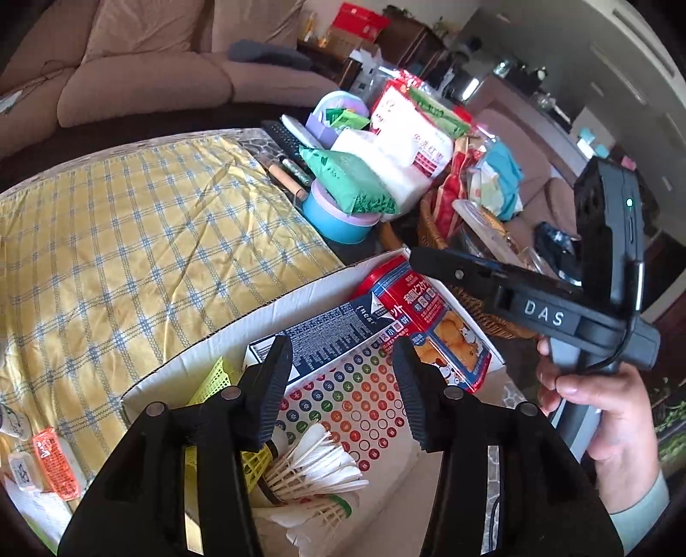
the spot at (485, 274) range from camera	5.3 in
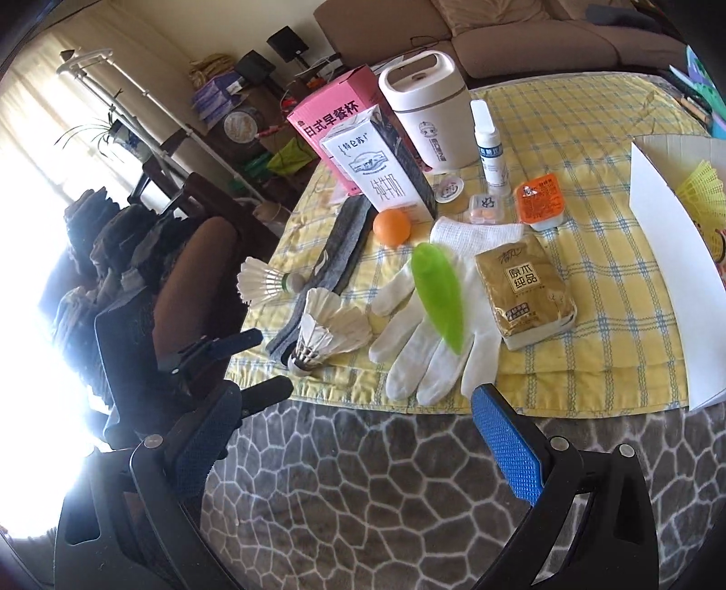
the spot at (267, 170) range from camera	54.8 in
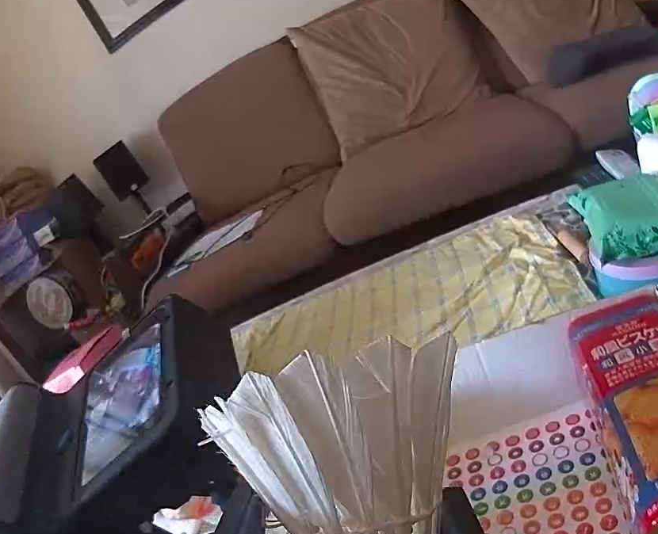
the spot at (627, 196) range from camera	15.0 in
